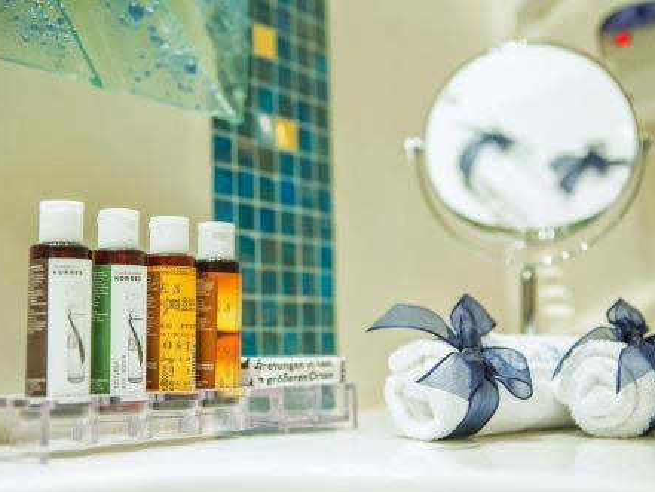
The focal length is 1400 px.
The toiletry bottle at (58, 303) is approximately 4 centimetres in width.
For the round vanity mirror at (529, 152), the width is 19 centimetres.
In the comparison between the round vanity mirror at (529, 152) and the navy blue ribbon bow at (467, 360), the closer to the camera is the navy blue ribbon bow.
In the real world, the longest dimension of the toiletry bottle at (58, 303) is about 11 centimetres.
